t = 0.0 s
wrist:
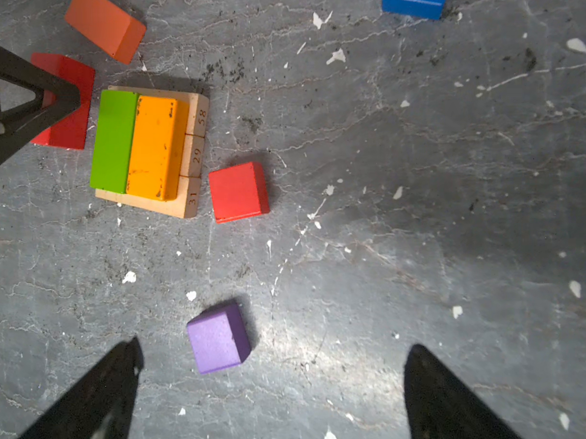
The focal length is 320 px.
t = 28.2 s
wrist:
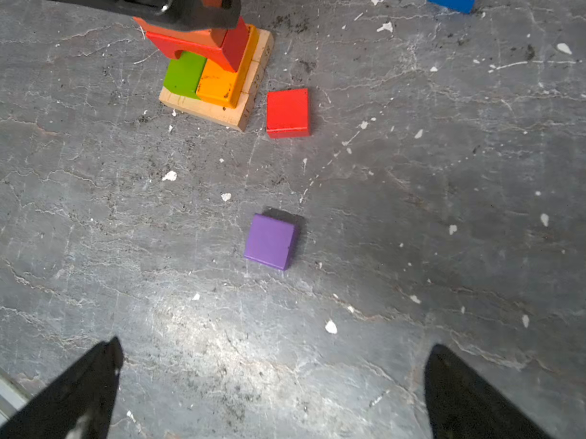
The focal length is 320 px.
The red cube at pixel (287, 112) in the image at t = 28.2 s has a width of 3 centimetres.
